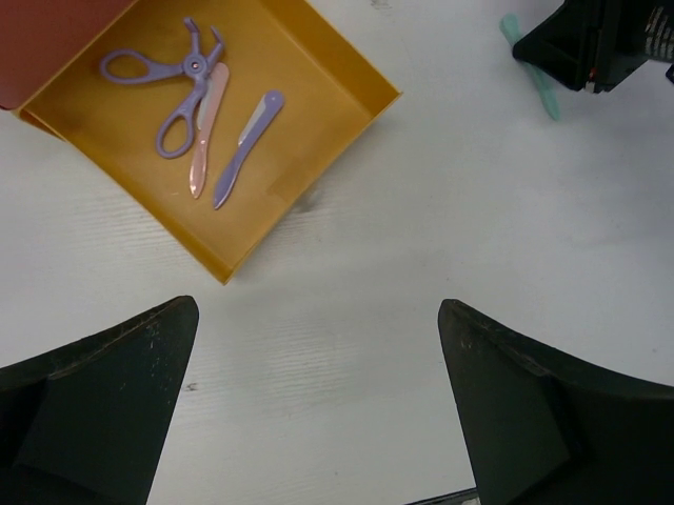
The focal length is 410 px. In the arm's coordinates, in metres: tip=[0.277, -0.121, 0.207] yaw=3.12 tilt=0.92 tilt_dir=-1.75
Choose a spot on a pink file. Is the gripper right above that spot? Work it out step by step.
Pink file: at (203, 132)
Spot straight below the gripper: (278, 284)
Error right in the image: about -0.060 m
Error up in the image: about 0.119 m
Image right, in the arm's axes = (cos(yaw), sin(yaw)) = (cos(3.12), sin(3.12)) = (-1.000, 0.022)
Image up, in the arm's axes = (-sin(yaw), cos(yaw)) = (-0.022, -1.000)
Move = error right * image right + error up * image up = -0.060 * (-1.000, 0.022) + 0.119 * (-0.022, -1.000) = (0.057, -0.120) m
Target = tip + move = (0.277, -0.121) + (0.057, -0.120) = (0.334, -0.241) m
Length of the move = sqrt(0.057^2 + (-0.120)^2) = 0.133 m
Lined up (within 0.02 m)? 0.133 >= 0.02, so no
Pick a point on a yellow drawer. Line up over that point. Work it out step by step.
Yellow drawer: at (317, 62)
Spot straight below the gripper: (278, 284)
Error right in the image: about 0.029 m
Error up in the image: about 0.181 m
Image right, in the arm's axes = (cos(yaw), sin(yaw)) = (cos(3.12), sin(3.12)) = (-1.000, 0.022)
Image up, in the arm's axes = (-sin(yaw), cos(yaw)) = (-0.022, -1.000)
Move = error right * image right + error up * image up = 0.029 * (-1.000, 0.022) + 0.181 * (-0.022, -1.000) = (-0.033, -0.180) m
Target = tip + move = (0.277, -0.121) + (-0.033, -0.180) = (0.244, -0.301) m
Length of the move = sqrt((-0.033)^2 + (-0.180)^2) = 0.183 m
Lined up to begin with (within 0.02 m)? 0.183 >= 0.02, so no
